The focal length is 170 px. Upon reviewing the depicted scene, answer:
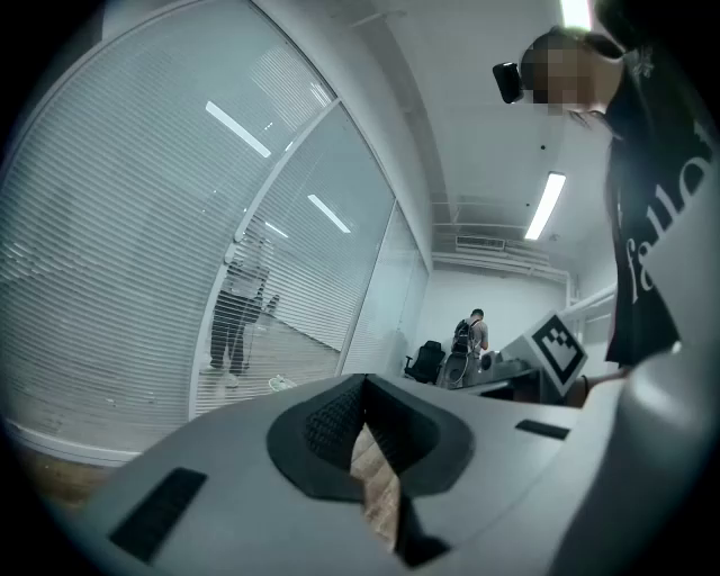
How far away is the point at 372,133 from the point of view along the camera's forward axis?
1240 mm

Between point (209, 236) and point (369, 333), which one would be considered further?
point (369, 333)

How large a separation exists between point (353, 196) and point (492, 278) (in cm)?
383.7

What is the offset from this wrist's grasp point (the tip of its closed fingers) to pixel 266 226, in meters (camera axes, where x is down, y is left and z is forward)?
(-0.357, 0.474, 0.635)

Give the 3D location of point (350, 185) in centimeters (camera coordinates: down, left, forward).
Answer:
(-79.6, 8.0, 118.8)

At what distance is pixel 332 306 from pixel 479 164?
9.287 feet

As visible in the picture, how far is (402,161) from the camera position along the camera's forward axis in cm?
181.6

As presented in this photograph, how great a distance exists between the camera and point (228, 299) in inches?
25.48

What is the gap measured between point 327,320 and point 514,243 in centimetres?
402.0

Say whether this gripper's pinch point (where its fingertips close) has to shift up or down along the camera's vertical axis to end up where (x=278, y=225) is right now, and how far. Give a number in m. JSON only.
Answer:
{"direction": "up", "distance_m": 0.378}

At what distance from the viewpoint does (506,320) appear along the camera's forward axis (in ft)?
9.817

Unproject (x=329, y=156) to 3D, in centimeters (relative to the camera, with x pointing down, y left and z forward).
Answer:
(-88.1, 21.3, 96.1)

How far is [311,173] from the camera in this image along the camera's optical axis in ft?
2.907

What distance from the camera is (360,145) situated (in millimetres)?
1190

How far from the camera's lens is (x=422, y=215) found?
2744 millimetres

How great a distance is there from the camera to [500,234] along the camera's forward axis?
2948mm

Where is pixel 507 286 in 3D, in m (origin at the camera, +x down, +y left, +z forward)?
(-0.044, -3.387, 3.197)

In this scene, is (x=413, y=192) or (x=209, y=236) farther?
(x=413, y=192)

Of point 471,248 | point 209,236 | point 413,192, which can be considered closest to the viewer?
point 209,236

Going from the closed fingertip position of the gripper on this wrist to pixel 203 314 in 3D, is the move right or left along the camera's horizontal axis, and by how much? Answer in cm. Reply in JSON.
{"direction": "left", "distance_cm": 66.5}

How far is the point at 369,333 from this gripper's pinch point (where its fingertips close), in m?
1.729

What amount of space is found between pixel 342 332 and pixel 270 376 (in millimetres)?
665

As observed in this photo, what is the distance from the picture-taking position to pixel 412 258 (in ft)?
8.574

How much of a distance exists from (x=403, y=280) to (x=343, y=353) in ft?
4.602

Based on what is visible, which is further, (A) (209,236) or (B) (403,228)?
(B) (403,228)

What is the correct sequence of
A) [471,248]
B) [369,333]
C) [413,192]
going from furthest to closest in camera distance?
[471,248] → [413,192] → [369,333]

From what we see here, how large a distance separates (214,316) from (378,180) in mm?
1690
